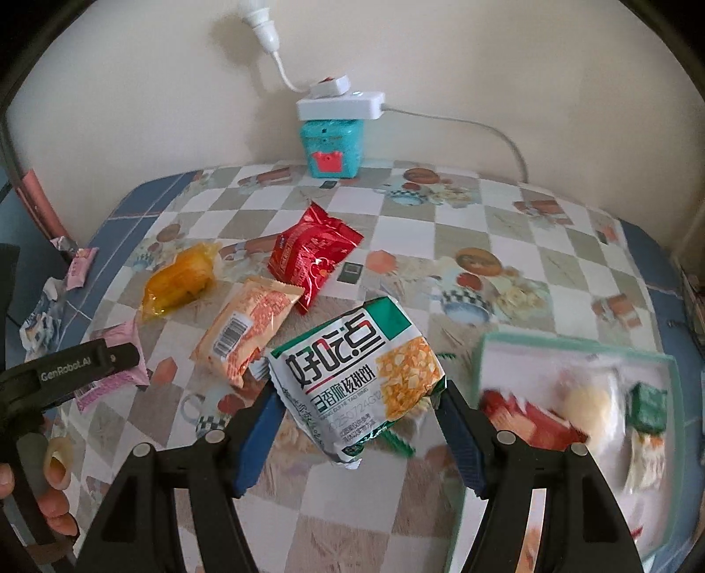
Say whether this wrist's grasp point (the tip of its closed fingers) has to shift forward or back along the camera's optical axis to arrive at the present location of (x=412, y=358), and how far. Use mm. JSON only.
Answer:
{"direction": "back", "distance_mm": 26}

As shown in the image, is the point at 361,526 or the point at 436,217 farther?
the point at 436,217

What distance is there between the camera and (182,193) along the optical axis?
39.3 cm

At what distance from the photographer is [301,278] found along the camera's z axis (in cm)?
23.0

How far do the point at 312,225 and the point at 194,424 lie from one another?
200 millimetres

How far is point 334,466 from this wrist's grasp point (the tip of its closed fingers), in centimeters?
8.4

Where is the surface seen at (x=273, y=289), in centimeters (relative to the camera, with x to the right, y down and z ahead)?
(-7.0, -1.7, 21.9)

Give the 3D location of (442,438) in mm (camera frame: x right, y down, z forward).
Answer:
(61, 92, 174)

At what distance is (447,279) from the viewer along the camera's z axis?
24.9 cm

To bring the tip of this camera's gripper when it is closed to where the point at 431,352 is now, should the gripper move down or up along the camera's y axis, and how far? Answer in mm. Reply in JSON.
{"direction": "up", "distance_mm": 20}

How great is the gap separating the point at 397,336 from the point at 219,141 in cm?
51.2

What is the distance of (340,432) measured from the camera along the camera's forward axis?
94mm

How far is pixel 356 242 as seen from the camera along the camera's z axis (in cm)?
22.4

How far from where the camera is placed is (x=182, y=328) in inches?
9.35

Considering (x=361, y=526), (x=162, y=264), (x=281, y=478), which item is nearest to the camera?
(x=361, y=526)

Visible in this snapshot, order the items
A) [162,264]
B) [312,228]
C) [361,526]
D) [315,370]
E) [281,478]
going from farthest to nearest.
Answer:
[162,264] > [312,228] > [281,478] > [361,526] > [315,370]

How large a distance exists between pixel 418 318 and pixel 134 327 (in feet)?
0.791

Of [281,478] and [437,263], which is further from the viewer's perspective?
[437,263]

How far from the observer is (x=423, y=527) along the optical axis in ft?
0.456

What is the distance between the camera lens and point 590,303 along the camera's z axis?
22.1 centimetres

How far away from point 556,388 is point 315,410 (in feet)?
0.670

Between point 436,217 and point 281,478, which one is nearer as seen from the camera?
point 281,478

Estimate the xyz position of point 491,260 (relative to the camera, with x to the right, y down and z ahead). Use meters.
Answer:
(0.143, -0.053, 0.260)

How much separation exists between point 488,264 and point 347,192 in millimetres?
202

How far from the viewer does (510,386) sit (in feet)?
0.609

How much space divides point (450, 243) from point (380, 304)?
0.655 feet

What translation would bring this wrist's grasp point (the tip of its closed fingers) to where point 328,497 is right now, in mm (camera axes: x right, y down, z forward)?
(-21, 94, 27)
